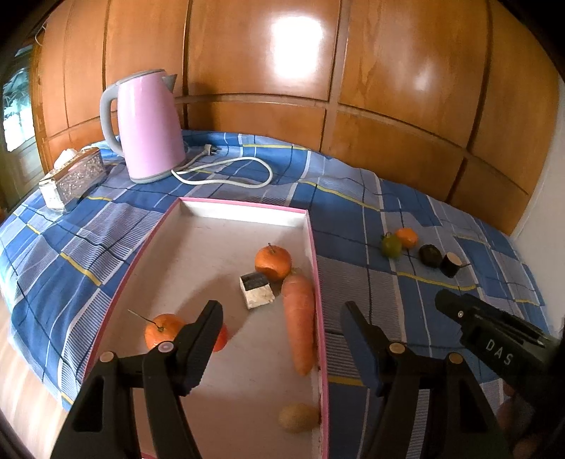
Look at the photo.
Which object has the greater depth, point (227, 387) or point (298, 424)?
The more distant is point (227, 387).
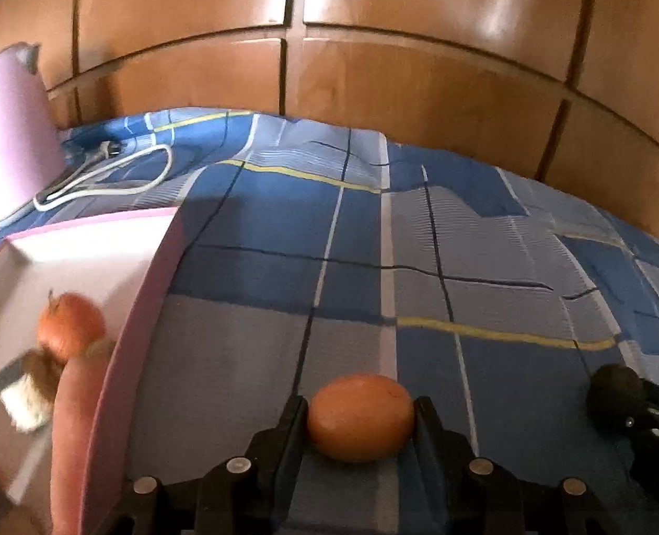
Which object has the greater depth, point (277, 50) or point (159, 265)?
The more distant is point (277, 50).
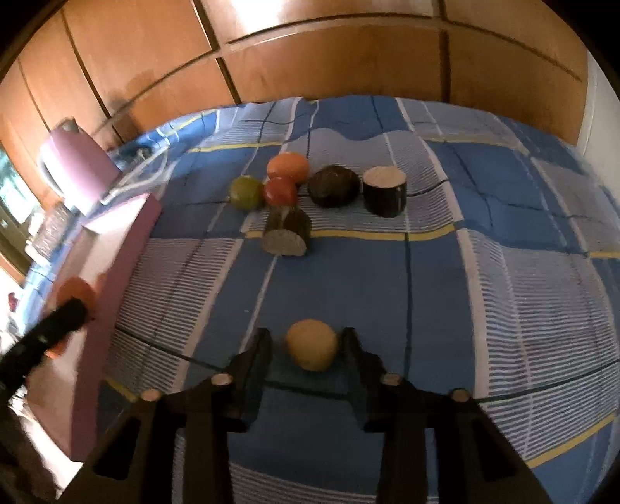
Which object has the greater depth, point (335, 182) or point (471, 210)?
The more distant is point (335, 182).
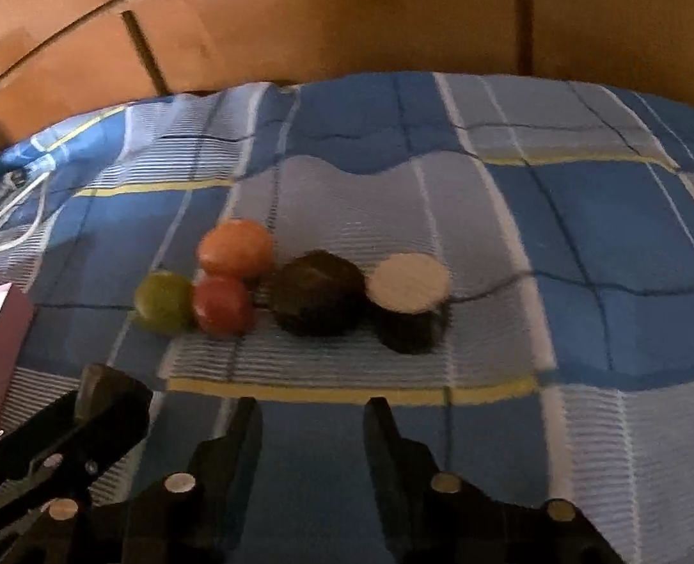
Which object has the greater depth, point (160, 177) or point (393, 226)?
The more distant is point (160, 177).
